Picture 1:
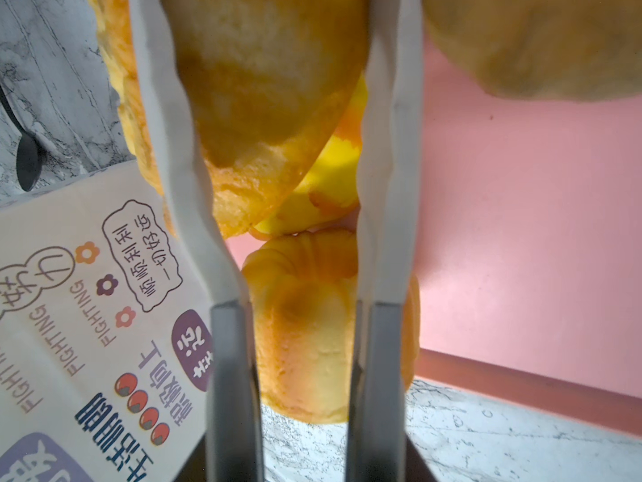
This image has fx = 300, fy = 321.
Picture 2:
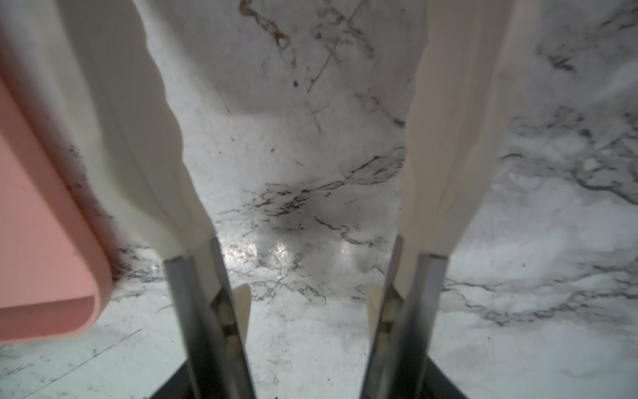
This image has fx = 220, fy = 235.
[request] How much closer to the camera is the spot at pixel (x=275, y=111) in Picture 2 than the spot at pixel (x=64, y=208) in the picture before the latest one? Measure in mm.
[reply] 90
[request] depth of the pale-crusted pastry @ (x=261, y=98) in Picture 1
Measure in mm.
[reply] 76
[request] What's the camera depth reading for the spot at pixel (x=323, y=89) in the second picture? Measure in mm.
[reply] 81
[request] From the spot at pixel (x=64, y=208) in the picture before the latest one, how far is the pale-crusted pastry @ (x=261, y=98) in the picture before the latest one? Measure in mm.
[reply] 172
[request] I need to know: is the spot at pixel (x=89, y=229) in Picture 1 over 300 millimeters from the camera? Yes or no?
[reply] no
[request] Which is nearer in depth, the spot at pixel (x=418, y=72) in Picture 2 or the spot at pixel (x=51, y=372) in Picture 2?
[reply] spot at pixel (x=418, y=72) in Picture 2
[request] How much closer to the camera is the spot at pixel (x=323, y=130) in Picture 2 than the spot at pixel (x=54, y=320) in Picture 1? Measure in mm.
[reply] 83
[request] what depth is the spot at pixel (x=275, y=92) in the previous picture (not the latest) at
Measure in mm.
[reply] 76
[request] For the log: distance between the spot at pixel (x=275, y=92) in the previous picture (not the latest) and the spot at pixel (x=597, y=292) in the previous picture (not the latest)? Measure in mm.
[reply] 151
